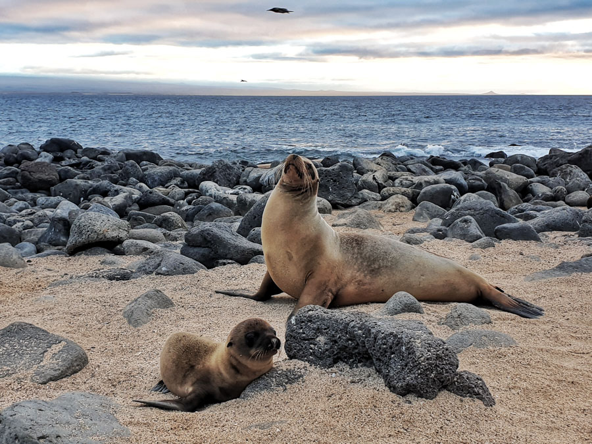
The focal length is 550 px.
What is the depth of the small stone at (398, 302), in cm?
465.6
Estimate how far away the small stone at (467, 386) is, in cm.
291.4
